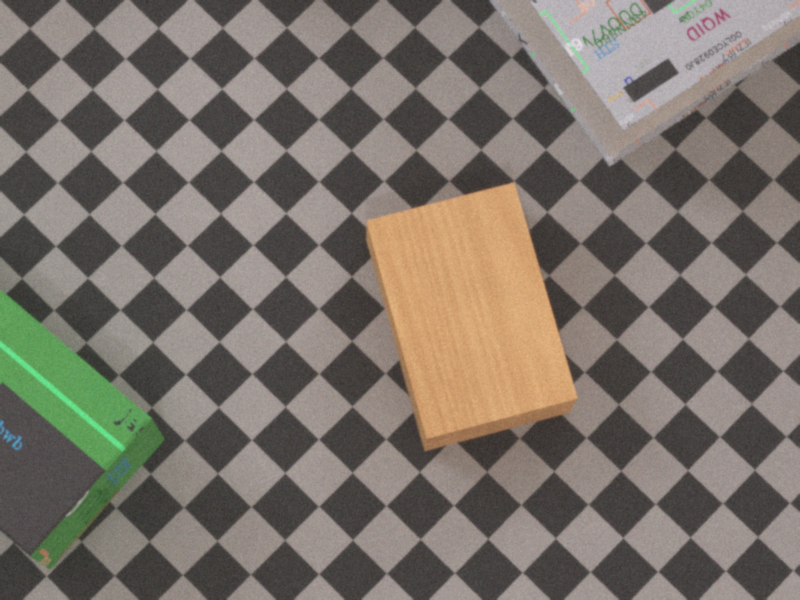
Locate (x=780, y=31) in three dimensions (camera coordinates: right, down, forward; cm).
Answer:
(10.5, -7.4, 58.1)

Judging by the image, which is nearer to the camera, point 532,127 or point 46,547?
point 46,547

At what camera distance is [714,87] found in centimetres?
59.4

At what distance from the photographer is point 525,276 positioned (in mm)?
562

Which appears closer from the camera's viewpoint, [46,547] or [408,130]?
[46,547]

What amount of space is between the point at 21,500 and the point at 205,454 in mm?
59

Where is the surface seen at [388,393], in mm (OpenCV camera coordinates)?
(-3, 26, 576)

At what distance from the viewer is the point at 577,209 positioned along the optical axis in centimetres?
58.8

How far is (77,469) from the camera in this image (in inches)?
21.02

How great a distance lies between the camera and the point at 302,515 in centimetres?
56.8

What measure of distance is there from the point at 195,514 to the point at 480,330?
0.09 m

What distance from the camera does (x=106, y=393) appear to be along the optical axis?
0.54 meters

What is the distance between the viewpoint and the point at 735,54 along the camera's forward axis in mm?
563

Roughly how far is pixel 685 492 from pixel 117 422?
0.507ft

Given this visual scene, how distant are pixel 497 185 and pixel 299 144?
0.06 meters

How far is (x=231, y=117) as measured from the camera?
0.59 meters

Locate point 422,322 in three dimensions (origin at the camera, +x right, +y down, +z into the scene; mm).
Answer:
(6, 6, 558)

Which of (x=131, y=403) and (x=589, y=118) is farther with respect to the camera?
(x=589, y=118)

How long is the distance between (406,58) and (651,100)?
76 mm

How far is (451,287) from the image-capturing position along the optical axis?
0.56 metres

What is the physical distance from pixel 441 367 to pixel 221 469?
6.7 cm
